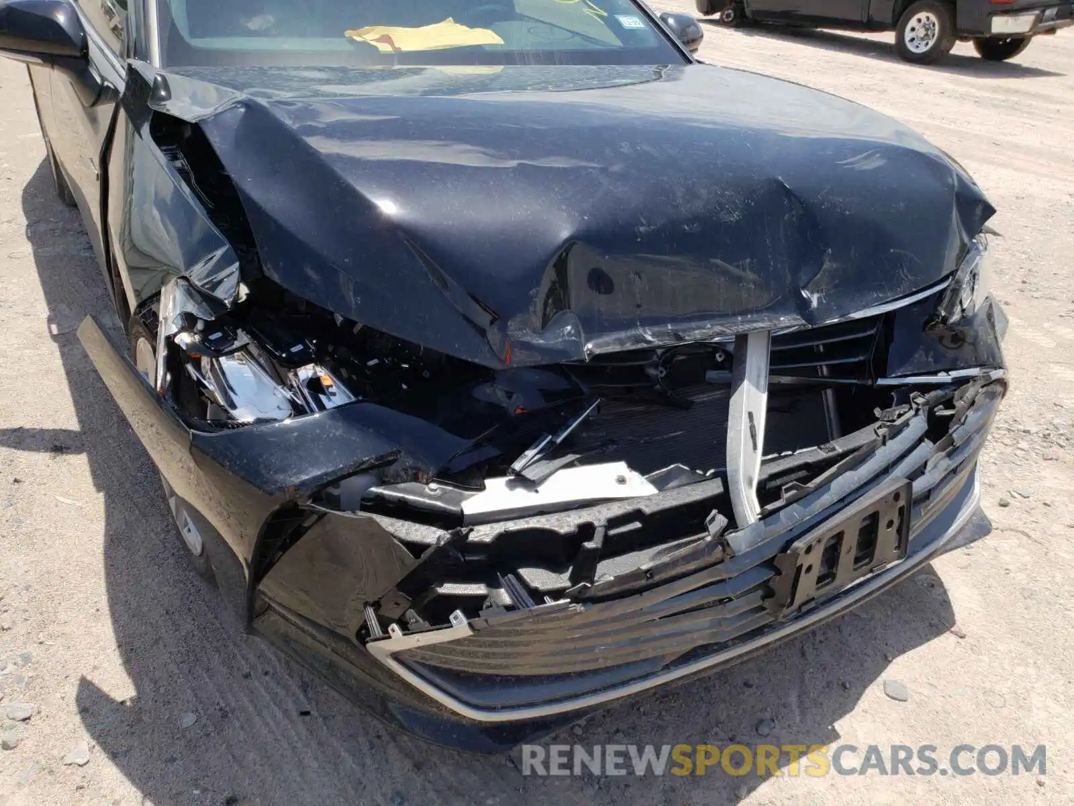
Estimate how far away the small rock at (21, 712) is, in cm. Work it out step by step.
Edge pixels: (4, 709), (35, 709)
Actual size ≈ 7.3 cm
Apparent size = 35 − 4 = 31 px
Focal length ≈ 880 px
Distance = focal length × actual size / apparent size = 880 × 7.3 / 31 = 207.2 cm
